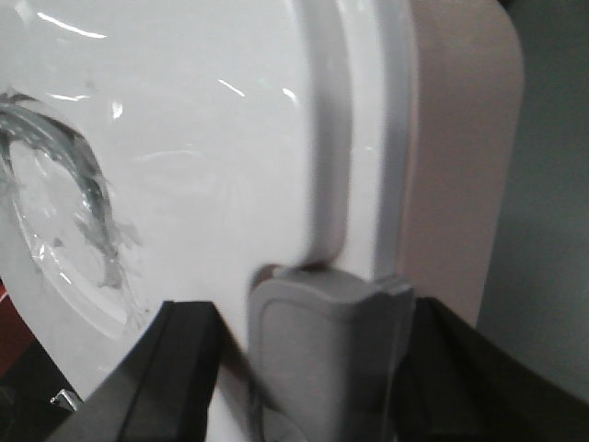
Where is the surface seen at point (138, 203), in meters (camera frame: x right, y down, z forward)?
(-0.042, 0.000, 0.123)

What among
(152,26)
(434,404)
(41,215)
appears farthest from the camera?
(41,215)

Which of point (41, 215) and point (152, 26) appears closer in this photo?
point (152, 26)

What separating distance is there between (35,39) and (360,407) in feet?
0.413

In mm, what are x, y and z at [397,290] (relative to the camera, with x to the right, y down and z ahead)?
(19, 16, 86)

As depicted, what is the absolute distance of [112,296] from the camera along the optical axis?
0.160 metres

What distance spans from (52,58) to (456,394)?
0.413 ft

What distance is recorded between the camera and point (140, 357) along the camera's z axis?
3.45 inches

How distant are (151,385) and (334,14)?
7.1 centimetres

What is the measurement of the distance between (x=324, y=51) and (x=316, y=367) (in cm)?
5.7

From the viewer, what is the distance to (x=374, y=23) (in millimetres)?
76

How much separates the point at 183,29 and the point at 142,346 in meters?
0.064

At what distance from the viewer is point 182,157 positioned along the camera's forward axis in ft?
0.345

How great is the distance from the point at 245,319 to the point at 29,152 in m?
0.109

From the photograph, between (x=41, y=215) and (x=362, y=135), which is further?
(x=41, y=215)

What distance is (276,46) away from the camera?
0.078 metres

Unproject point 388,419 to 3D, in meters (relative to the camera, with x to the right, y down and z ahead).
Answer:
(0.019, 0.044, 0.094)

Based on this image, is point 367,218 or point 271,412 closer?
point 367,218

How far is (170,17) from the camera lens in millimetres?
94

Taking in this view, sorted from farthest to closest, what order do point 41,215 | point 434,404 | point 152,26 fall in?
1. point 41,215
2. point 152,26
3. point 434,404

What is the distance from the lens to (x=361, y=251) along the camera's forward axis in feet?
0.281

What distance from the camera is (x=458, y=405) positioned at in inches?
3.02

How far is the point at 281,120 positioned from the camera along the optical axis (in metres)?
0.081
